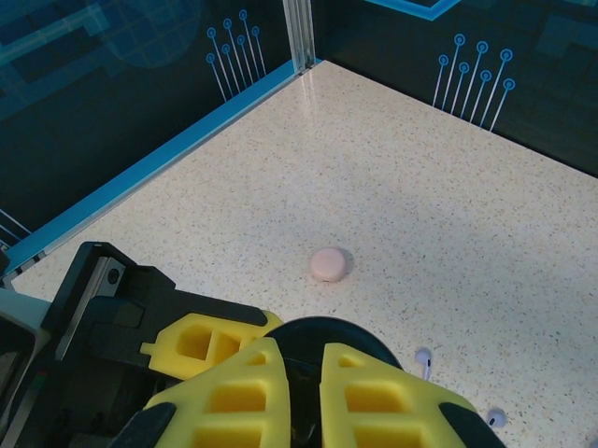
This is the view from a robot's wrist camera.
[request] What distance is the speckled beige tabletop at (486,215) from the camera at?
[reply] The camera is 20.2 inches from the speckled beige tabletop at (486,215).
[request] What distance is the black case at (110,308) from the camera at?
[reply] The camera is 4.9 inches from the black case at (110,308).
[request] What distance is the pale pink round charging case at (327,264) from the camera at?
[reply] The camera is 18.9 inches from the pale pink round charging case at (327,264).
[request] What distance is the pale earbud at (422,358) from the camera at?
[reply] The camera is 16.1 inches from the pale earbud at (422,358).
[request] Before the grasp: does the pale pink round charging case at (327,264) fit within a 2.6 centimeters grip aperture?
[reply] no
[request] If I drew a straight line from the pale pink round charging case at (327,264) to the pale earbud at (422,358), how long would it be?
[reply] I get 6.3 inches.
